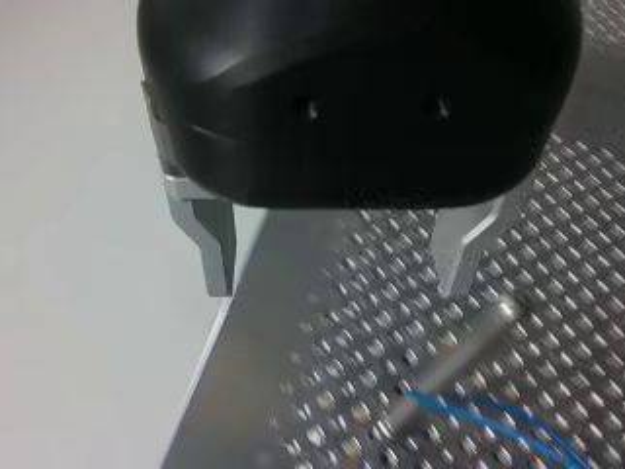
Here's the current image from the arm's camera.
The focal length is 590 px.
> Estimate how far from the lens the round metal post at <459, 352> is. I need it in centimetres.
Approx. 35.5 cm
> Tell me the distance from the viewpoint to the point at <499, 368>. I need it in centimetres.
Approx. 35.4 cm
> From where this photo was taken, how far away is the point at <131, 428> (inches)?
Approx. 12.1 in
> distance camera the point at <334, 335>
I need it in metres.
Approx. 0.351 m
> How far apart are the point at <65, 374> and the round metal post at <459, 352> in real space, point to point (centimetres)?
Approx. 22.6 cm
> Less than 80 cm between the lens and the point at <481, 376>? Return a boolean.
True
